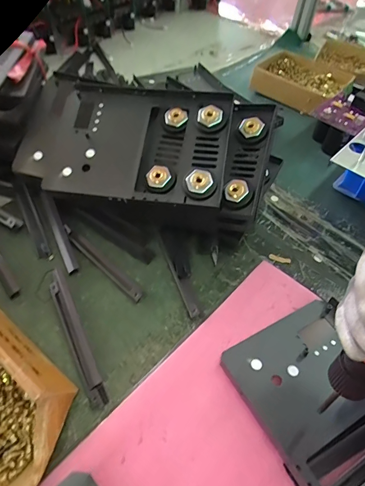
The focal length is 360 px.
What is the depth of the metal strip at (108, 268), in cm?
44.1
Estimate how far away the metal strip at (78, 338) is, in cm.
38.1
